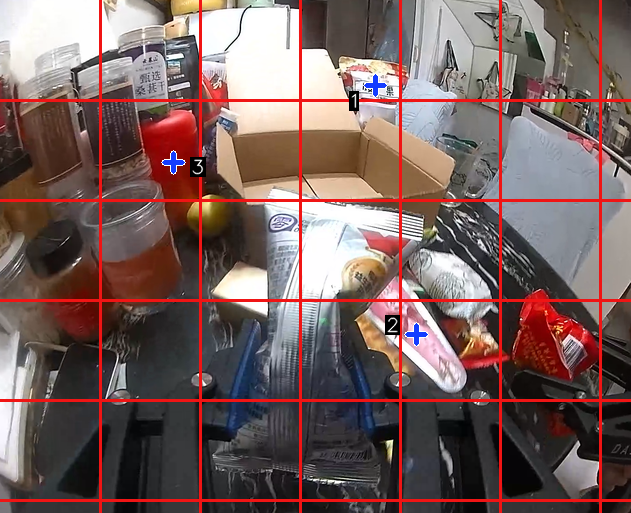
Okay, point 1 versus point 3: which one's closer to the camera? point 3
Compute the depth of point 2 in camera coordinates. 0.202 m
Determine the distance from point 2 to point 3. 0.313 m
